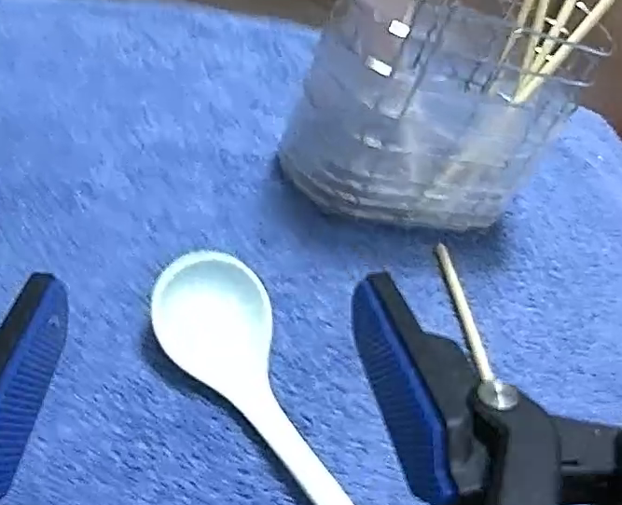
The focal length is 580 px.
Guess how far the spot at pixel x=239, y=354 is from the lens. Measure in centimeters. About 22 centimeters from the camera.
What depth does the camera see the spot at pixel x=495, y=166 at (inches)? 11 inches or so.
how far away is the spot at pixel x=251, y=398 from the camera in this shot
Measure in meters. Roughly 0.22 meters.
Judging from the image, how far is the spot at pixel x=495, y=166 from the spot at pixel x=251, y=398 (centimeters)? I get 17 centimeters.
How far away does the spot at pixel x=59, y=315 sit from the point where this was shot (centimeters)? Close to 11 centimeters.
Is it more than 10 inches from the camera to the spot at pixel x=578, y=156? Yes.
